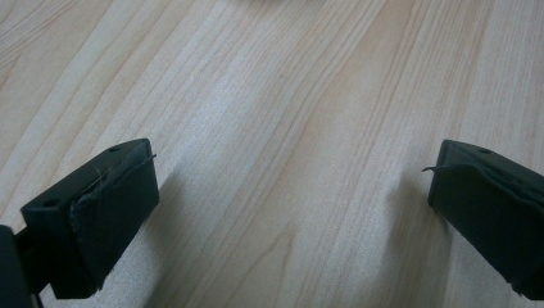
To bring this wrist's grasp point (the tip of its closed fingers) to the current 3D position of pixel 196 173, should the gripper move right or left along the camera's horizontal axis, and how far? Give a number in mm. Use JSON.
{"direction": "left", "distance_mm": 37}

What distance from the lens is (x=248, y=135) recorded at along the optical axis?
0.104 metres

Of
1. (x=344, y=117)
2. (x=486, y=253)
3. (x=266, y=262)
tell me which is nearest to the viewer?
(x=486, y=253)

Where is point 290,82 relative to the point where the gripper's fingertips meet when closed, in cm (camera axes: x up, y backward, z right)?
(3.6, -0.1, -0.3)

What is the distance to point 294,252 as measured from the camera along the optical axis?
3.49 inches

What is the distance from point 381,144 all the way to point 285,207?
4.3 centimetres

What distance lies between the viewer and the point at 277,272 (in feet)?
0.283

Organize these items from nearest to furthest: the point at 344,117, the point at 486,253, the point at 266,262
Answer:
the point at 486,253, the point at 266,262, the point at 344,117

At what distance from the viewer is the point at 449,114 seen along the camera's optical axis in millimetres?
109

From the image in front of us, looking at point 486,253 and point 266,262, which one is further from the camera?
point 266,262

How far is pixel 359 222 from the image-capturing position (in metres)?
0.093

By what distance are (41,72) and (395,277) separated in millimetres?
156

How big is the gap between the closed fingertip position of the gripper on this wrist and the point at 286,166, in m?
0.014

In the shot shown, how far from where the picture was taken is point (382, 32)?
0.125m

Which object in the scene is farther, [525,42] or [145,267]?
[525,42]

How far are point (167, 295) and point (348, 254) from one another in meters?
0.057

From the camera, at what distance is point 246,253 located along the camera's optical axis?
8.8cm

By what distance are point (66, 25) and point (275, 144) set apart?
0.369ft

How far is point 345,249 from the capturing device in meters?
0.089

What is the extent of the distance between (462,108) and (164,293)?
0.127 metres

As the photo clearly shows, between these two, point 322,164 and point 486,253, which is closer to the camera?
point 486,253

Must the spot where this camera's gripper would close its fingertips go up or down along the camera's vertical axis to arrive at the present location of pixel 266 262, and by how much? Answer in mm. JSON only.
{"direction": "down", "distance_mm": 28}

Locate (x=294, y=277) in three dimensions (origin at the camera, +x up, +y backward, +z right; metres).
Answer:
(-0.039, -0.086, 0.007)

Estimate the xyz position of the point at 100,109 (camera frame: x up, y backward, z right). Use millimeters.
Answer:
(17, -108, -67)

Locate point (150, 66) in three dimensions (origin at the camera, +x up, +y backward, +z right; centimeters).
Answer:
(3.7, -11.7, -5.1)

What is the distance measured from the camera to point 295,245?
0.089m
